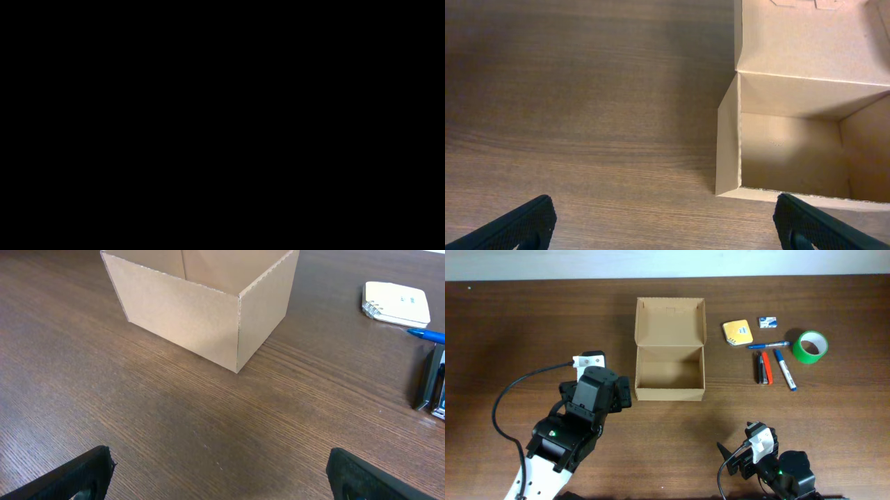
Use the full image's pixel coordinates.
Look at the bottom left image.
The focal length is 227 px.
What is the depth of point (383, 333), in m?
0.302
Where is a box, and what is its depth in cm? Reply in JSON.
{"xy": [201, 298], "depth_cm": 21.4}
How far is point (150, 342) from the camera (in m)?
0.312
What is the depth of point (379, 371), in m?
0.262
